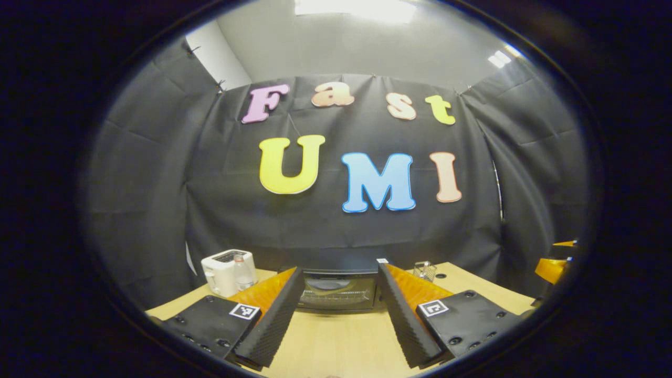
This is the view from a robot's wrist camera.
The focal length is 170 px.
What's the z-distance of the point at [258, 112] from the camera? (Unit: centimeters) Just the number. 88.6
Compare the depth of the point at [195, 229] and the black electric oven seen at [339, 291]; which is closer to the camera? black electric oven seen at [339, 291]
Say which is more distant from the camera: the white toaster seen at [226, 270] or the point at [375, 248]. point at [375, 248]
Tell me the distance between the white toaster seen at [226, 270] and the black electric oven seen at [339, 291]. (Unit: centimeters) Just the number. 39.0
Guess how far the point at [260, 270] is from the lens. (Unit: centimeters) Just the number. 71.6
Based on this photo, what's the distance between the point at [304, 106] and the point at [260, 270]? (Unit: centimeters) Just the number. 107.4
